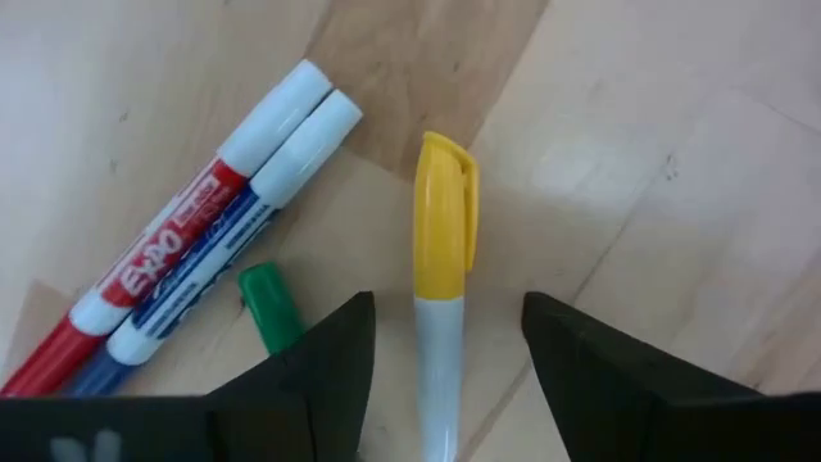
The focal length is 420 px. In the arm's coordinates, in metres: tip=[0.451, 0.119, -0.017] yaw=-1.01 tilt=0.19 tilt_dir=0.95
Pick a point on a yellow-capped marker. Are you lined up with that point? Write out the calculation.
Yellow-capped marker: pixel (441, 268)
Going straight down, the gripper lands at: (452, 303)
Error right in the image ≈ -0.003 m
Error up in the image ≈ 0.014 m
Image right, in the arm's axes = (cos(yaw), sin(yaw)) = (cos(-1.01), sin(-1.01)) = (0.532, -0.847)
Image up, in the arm's axes = (-sin(yaw), cos(yaw)) = (0.847, 0.532)
Move = error right * image right + error up * image up = -0.003 * (0.532, -0.847) + 0.014 * (0.847, 0.532) = (0.010, 0.010) m
Target = tip + move = (0.451, 0.119) + (0.010, 0.010) = (0.461, 0.129) m
Distance to move = sqrt(0.010^2 + 0.010^2) = 0.014 m
Lined up (within 0.02 m)? 0.014 < 0.02, so yes
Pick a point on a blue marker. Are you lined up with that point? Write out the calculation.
Blue marker: pixel (220, 262)
Going straight down, the gripper lands at: (452, 303)
Error right in the image ≈ -0.055 m
Error up in the image ≈ 0.013 m
Image right, in the arm's axes = (cos(yaw), sin(yaw)) = (cos(-1.01), sin(-1.01)) = (0.532, -0.847)
Image up, in the arm's axes = (-sin(yaw), cos(yaw)) = (0.847, 0.532)
Move = error right * image right + error up * image up = -0.055 * (0.532, -0.847) + 0.013 * (0.847, 0.532) = (-0.018, 0.054) m
Target = tip + move = (0.451, 0.119) + (-0.018, 0.054) = (0.433, 0.173) m
Distance to move = sqrt((-0.018)^2 + 0.054^2) = 0.057 m
Lined up (within 0.02 m)? 0.057 >= 0.02, so no
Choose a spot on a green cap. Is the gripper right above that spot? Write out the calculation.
Green cap: pixel (268, 306)
Going straight down, the gripper lands at: (452, 303)
Error right in the image ≈ -0.044 m
Error up in the image ≈ 0.003 m
Image right, in the arm's axes = (cos(yaw), sin(yaw)) = (cos(-1.01), sin(-1.01)) = (0.532, -0.847)
Image up, in the arm's axes = (-sin(yaw), cos(yaw)) = (0.847, 0.532)
Move = error right * image right + error up * image up = -0.044 * (0.532, -0.847) + 0.003 * (0.847, 0.532) = (-0.021, 0.039) m
Target = tip + move = (0.451, 0.119) + (-0.021, 0.039) = (0.430, 0.158) m
Distance to move = sqrt((-0.021)^2 + 0.039^2) = 0.044 m
Lined up (within 0.02 m)? 0.044 >= 0.02, so no
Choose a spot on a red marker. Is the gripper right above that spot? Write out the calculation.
Red marker: pixel (172, 236)
Going straight down, the gripper lands at: (452, 303)
Error right in the image ≈ -0.065 m
Error up in the image ≈ 0.020 m
Image right, in the arm's axes = (cos(yaw), sin(yaw)) = (cos(-1.01), sin(-1.01)) = (0.532, -0.847)
Image up, in the arm's axes = (-sin(yaw), cos(yaw)) = (0.847, 0.532)
Move = error right * image right + error up * image up = -0.065 * (0.532, -0.847) + 0.020 * (0.847, 0.532) = (-0.018, 0.066) m
Target = tip + move = (0.451, 0.119) + (-0.018, 0.066) = (0.433, 0.185) m
Distance to move = sqrt((-0.018)^2 + 0.066^2) = 0.068 m
Lined up (within 0.02 m)? 0.068 >= 0.02, so no
